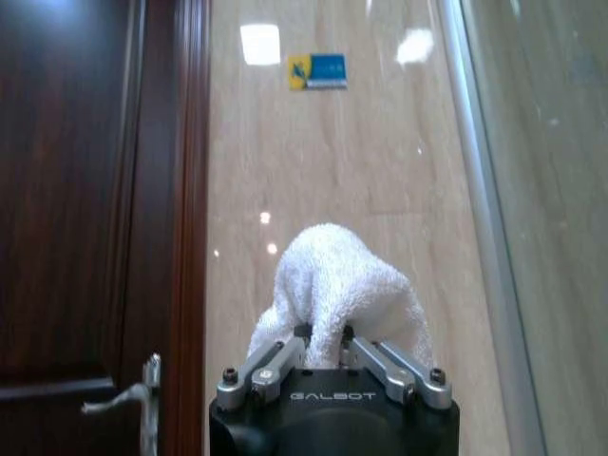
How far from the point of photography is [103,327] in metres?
0.601

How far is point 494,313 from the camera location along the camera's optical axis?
541 mm

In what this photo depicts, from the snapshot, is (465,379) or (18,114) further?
(18,114)

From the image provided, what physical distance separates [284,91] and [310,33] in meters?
0.122

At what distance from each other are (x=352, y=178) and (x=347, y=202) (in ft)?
0.132

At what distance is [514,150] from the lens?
1.915 feet

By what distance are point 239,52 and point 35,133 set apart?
0.483m

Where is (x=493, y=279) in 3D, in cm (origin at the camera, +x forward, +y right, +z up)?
(54.5, 33.2, -6.2)

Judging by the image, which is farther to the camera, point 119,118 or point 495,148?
point 119,118

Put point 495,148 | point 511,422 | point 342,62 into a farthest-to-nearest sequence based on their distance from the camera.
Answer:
point 342,62 → point 495,148 → point 511,422

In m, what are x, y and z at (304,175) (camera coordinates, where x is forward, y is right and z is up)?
(0.587, -0.007, 0.083)

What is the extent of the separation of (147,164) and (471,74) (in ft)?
2.319

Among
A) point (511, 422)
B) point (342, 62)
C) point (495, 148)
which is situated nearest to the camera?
point (511, 422)

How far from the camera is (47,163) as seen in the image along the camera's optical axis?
66.3cm

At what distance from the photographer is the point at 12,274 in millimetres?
613

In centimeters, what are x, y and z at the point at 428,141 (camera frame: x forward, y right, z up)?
(61.7, 24.4, 14.0)

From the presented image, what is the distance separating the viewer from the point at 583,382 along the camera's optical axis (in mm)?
522

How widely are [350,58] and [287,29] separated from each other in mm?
142

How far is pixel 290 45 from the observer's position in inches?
25.45

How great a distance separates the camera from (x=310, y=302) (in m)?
0.198

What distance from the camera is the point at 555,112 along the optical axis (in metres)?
0.720

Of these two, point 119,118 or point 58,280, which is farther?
point 119,118

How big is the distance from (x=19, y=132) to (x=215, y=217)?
0.509m
